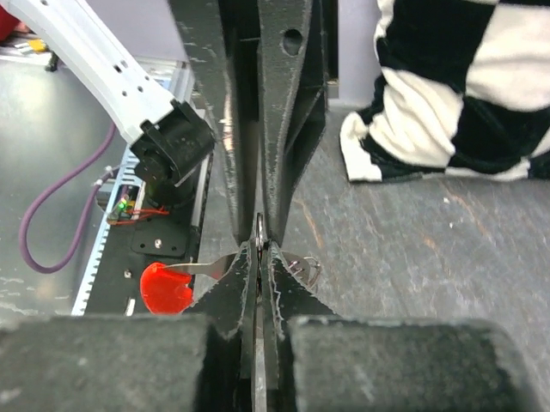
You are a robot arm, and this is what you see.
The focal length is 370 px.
pixel (154, 273) camera depth: 17.3 cm.
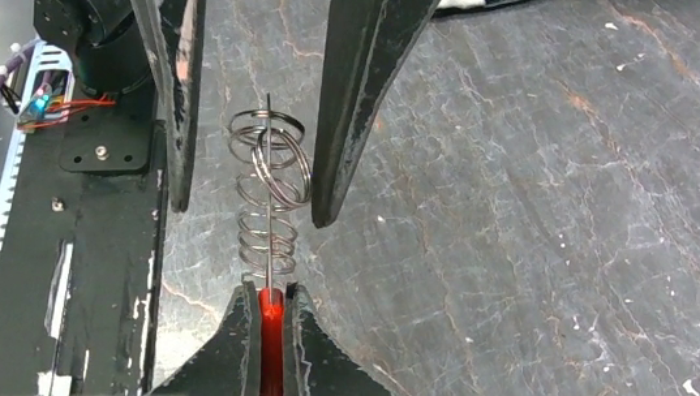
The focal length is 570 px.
pixel (190, 321) camera depth: 37.4 cm.
